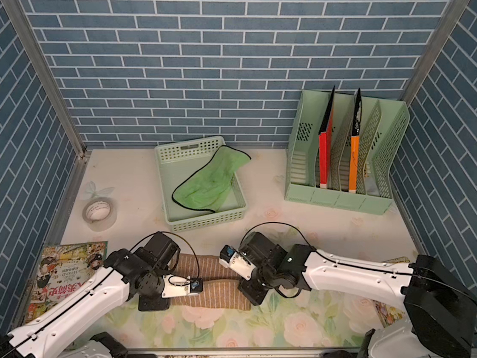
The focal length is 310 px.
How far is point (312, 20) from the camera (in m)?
0.89
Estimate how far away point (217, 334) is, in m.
0.81
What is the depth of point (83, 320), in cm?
48.2
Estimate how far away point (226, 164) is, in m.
1.09
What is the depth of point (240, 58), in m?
0.97
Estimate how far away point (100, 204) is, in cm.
102.8
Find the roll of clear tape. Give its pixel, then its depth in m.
(98, 214), 1.025 m
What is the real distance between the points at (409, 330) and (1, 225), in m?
0.94
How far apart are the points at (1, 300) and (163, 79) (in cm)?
77.8
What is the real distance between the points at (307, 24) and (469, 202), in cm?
65.1
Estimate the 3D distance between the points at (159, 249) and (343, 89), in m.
0.82
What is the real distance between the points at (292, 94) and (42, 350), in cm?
94.5
